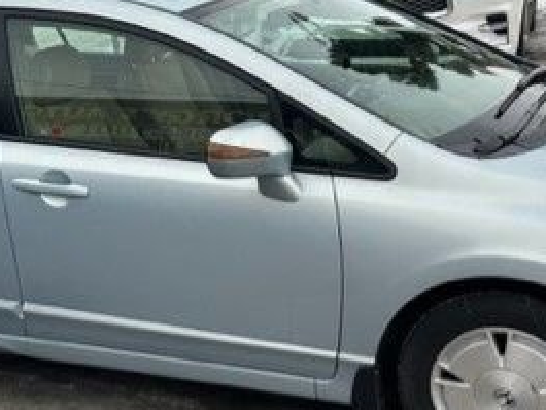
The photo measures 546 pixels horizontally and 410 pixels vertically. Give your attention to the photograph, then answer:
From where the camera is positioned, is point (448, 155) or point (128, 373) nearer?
point (448, 155)

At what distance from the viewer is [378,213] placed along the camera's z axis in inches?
123

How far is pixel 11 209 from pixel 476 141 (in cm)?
159

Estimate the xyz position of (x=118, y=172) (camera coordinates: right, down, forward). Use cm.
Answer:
(-50, -11, 348)

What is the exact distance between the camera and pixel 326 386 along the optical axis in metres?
3.40

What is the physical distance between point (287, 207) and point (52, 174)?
2.84 ft

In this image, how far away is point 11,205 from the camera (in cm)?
366

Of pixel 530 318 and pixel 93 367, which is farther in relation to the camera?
pixel 93 367

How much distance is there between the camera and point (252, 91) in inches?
132

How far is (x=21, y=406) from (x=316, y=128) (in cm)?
165

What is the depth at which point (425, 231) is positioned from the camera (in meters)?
3.07

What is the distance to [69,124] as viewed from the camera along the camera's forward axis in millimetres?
3627

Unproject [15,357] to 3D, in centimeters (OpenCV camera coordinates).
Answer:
(-107, 63, 443)

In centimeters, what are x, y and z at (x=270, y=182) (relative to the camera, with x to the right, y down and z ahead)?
(-1, -7, 323)

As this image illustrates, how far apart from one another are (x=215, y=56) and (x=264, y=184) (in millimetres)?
472

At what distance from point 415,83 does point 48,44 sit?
1275 mm

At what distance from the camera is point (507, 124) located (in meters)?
3.52

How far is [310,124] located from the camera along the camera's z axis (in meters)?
3.27

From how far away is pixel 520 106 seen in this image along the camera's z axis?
12.3 feet

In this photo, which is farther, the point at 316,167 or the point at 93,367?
the point at 93,367

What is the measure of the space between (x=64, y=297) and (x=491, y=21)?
4987 mm
